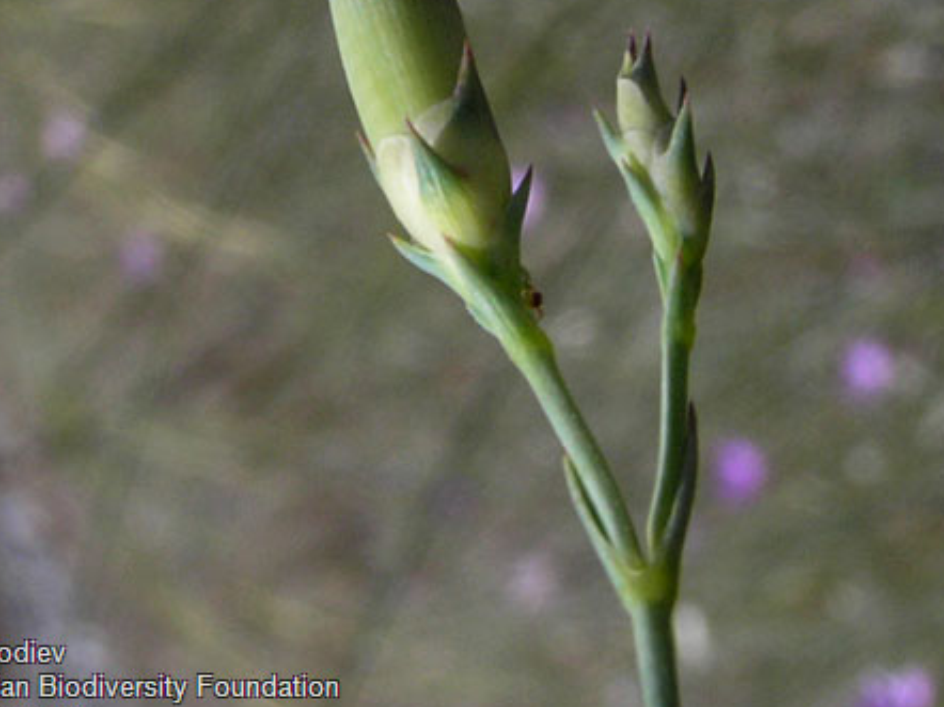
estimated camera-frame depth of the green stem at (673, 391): 10.0 centimeters.
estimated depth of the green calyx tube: 10.4 centimeters.
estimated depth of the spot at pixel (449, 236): 10.2 centimeters.
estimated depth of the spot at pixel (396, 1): 10.4 centimeters.
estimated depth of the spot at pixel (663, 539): 9.8 centimeters.
